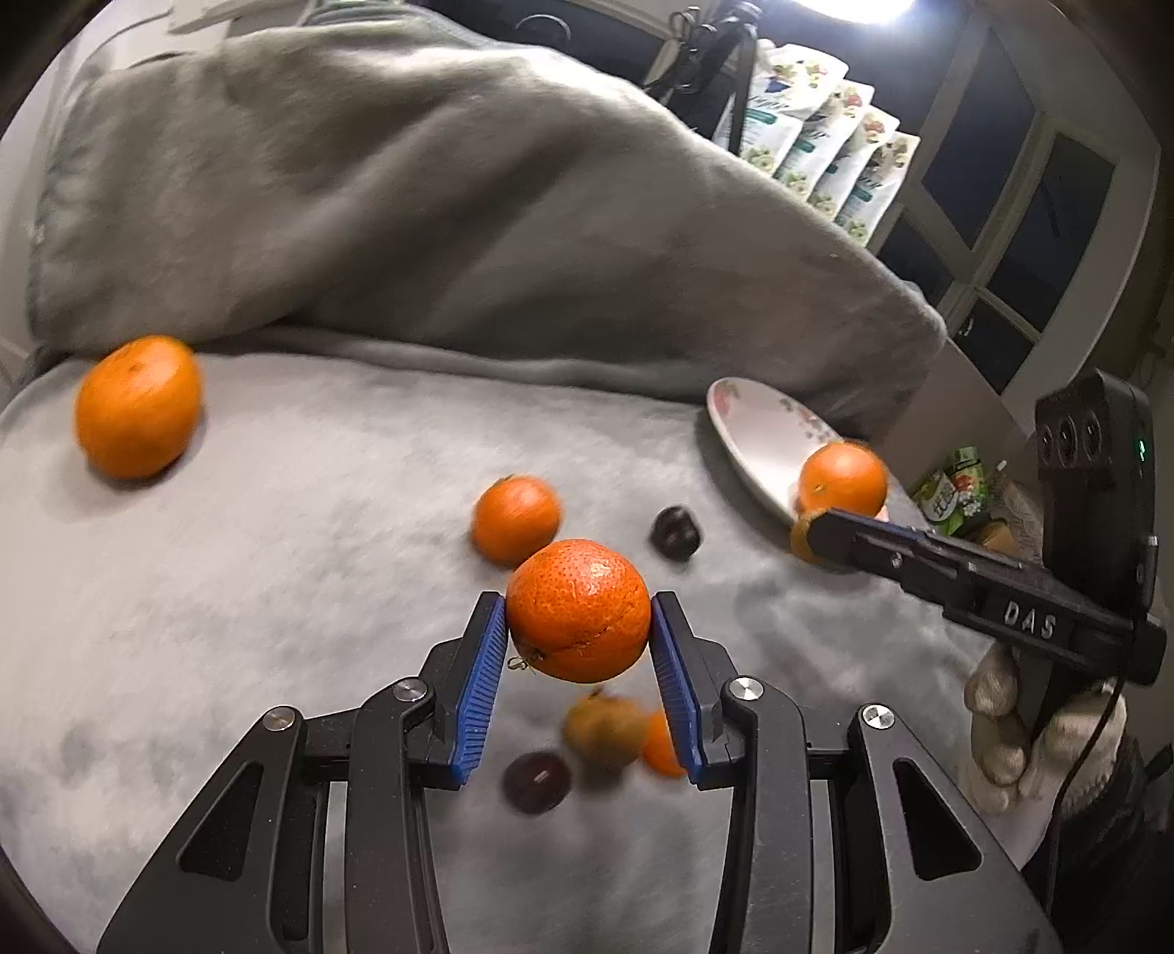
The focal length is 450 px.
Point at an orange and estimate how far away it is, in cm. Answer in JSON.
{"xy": [577, 601], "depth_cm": 10.4}
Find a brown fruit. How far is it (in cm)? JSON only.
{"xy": [605, 730], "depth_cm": 13.4}
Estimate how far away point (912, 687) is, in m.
0.214
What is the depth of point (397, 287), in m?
0.236
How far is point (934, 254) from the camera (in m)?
1.146
